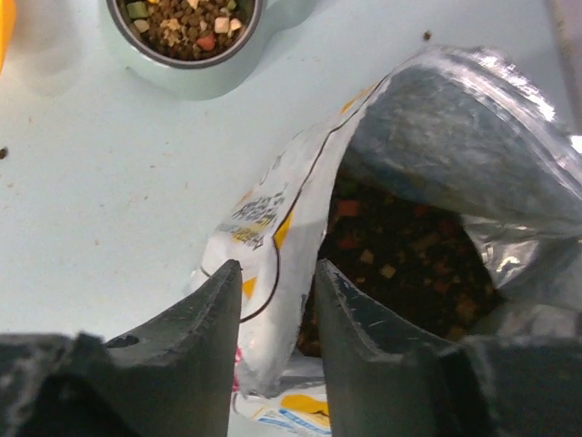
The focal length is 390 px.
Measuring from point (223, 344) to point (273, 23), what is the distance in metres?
0.366

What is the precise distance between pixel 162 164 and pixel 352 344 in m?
0.356

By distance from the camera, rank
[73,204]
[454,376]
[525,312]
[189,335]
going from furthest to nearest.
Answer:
[73,204] > [525,312] > [189,335] > [454,376]

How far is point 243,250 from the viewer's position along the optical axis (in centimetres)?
18.9

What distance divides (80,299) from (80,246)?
54mm

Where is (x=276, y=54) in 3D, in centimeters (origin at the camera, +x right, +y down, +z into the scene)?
(-1.5, -17.0, 40.3)

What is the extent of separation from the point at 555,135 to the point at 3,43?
1.291 ft

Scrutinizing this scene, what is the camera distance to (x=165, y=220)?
1.295ft

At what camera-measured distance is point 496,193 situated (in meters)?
0.206

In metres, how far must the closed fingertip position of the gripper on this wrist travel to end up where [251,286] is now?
0.016

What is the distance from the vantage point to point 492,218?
226mm

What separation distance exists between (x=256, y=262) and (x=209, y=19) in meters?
0.281

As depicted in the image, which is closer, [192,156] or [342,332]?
[342,332]

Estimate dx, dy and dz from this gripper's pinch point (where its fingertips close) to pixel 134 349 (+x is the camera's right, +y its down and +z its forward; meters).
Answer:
(-0.021, 0.005, -0.083)

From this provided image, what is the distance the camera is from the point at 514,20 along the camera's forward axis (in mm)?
456

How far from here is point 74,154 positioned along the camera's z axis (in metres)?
0.371

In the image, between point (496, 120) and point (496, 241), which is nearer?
point (496, 120)

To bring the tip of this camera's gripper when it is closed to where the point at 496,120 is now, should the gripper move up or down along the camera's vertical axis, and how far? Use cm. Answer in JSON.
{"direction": "up", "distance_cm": 6.0}

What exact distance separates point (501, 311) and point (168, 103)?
1.100ft

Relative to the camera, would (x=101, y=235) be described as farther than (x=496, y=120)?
Yes

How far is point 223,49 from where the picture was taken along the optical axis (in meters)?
0.364

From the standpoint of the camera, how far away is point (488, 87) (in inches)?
6.19

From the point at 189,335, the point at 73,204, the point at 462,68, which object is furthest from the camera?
the point at 73,204

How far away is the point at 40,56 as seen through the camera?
0.357 m

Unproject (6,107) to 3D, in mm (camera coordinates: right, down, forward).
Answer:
(-267, -104, 355)

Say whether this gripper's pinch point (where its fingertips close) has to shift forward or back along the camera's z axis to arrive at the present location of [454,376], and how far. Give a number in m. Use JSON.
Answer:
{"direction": "back", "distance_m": 0.115}

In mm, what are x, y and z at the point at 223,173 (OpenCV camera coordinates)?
(-70, -46, 402)
